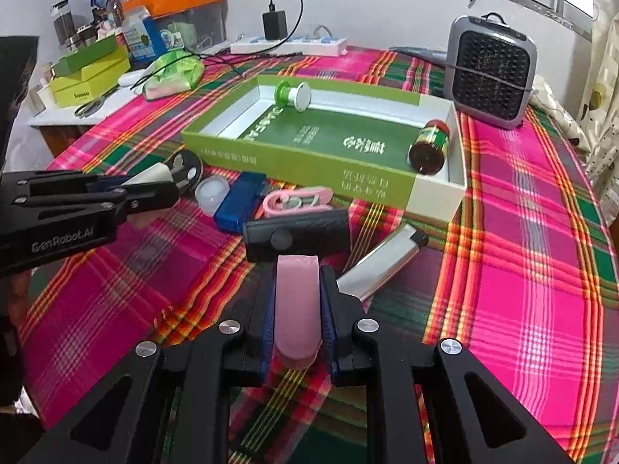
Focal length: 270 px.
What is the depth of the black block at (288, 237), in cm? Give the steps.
True size ≈ 6.3 cm
Edges: (243, 243), (350, 230)
Apparent size = sqrt((350 - 243)^2 + (243 - 230)^2) = 108 px
Depth = focal length * true size / apparent size = 270 * 6.3 / 108 = 15.8 cm
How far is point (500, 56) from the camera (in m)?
0.208
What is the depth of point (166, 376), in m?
0.061
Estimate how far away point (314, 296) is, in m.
0.104
